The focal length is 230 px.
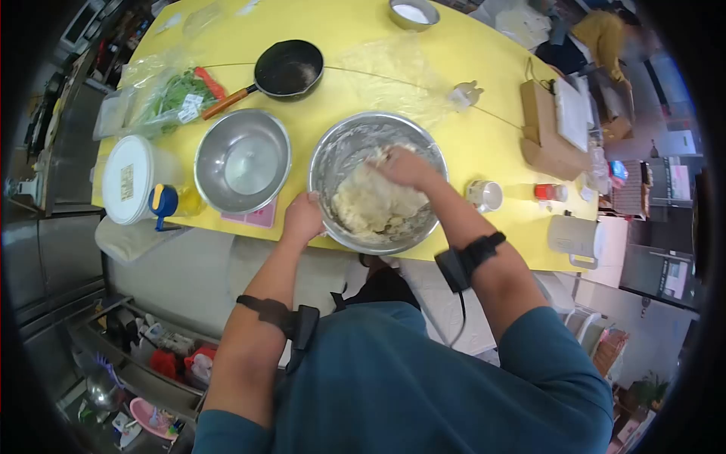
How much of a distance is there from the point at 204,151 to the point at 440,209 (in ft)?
1.661

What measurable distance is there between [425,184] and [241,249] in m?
0.575

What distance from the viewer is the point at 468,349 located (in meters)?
0.649

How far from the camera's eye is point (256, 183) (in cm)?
53.3

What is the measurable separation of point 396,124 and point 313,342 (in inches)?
19.23

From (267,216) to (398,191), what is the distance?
0.318m

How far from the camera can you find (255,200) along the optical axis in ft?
1.591

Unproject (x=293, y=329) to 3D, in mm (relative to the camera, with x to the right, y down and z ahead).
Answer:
(-92, 147, 300)

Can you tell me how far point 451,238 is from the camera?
36.2 cm

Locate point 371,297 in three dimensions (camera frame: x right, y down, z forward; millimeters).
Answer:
(77, 389, 1236)

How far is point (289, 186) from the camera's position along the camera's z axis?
0.553 metres

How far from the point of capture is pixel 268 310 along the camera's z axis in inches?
11.37

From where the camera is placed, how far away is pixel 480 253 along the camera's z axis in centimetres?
30.5

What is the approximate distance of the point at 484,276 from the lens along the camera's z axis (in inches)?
11.48

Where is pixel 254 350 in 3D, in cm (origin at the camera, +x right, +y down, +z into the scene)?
(-13.4, 16.2, 25.1)

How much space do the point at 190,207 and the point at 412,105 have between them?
0.663 m

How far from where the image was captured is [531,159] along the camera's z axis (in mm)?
623
